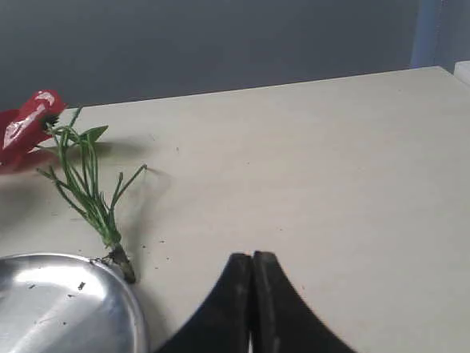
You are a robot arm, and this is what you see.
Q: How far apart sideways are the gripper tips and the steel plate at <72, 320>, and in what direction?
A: 144 mm left
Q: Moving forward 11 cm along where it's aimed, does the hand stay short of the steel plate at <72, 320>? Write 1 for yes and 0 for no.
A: 1
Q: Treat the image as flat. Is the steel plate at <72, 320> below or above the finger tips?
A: below
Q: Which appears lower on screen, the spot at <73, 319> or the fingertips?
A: the spot at <73, 319>
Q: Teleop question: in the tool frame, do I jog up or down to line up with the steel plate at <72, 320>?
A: down
